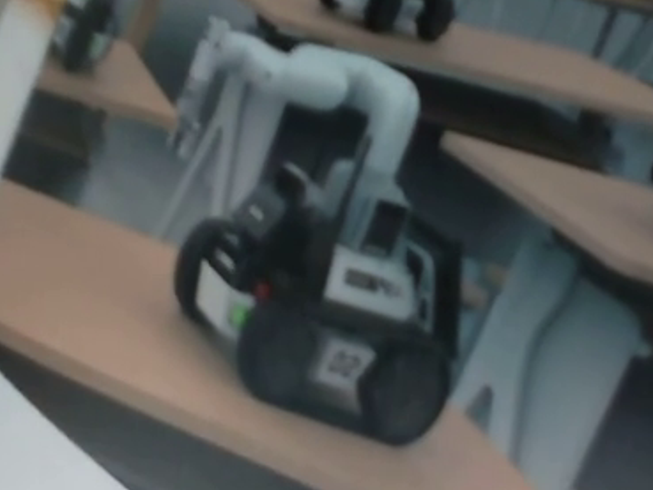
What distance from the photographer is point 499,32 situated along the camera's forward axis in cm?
16.8

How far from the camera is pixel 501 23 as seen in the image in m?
0.168

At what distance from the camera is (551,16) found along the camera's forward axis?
0.534 feet

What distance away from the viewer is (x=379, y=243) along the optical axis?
173mm

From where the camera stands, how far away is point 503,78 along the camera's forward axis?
6.56 inches

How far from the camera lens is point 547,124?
0.527 ft
